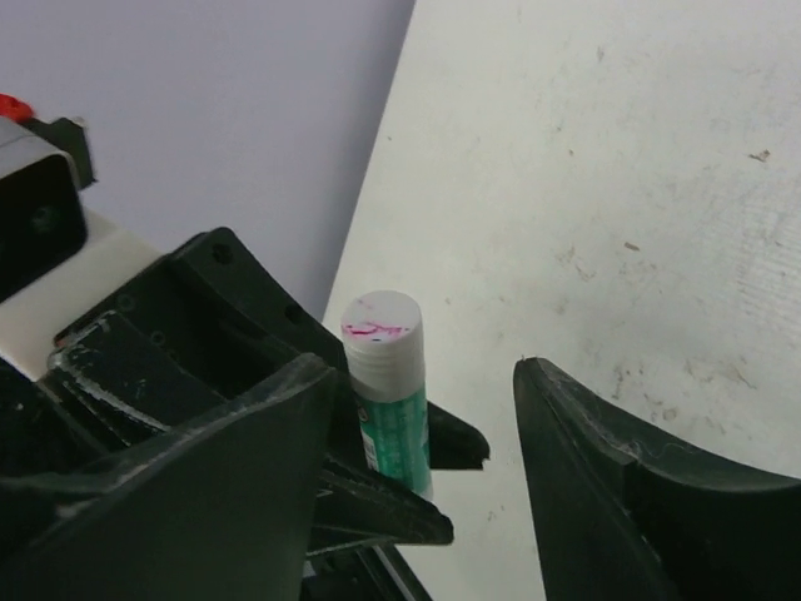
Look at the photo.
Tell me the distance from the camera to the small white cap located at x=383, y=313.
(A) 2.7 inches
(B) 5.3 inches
B
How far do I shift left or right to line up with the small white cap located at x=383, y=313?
0.4 inches to the left
